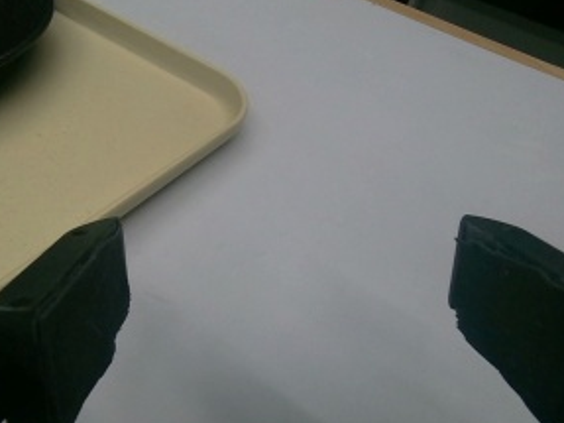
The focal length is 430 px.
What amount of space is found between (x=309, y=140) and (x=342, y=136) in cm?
2.3

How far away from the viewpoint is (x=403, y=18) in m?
0.391

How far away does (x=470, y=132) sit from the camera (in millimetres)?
281

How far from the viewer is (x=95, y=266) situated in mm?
74

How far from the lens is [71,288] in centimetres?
6.6

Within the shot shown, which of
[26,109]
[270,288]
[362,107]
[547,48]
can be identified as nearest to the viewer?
[270,288]

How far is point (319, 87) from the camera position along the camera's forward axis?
0.276 metres

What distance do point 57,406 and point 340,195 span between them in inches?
6.43

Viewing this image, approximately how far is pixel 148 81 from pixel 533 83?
0.303m

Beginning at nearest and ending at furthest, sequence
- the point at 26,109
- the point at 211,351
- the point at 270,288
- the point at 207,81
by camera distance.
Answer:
the point at 211,351 < the point at 270,288 < the point at 26,109 < the point at 207,81

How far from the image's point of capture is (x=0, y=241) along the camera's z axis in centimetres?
14.6

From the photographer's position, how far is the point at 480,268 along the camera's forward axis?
8.7 centimetres

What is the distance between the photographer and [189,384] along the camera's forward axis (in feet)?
0.428

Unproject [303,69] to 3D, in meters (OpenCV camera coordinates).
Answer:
(0.014, -0.095, 0.287)

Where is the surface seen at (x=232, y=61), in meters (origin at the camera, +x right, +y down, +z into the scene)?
(-0.032, -0.096, 0.272)

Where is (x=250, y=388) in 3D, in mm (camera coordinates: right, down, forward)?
(-10, 56, 135)

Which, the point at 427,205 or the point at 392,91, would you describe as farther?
the point at 392,91

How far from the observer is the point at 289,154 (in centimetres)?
22.1

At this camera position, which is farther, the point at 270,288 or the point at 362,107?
the point at 362,107

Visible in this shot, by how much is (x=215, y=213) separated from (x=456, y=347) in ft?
0.356

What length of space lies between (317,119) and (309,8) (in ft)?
0.535

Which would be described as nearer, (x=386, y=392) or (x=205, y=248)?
(x=386, y=392)

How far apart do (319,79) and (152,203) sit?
15.6cm
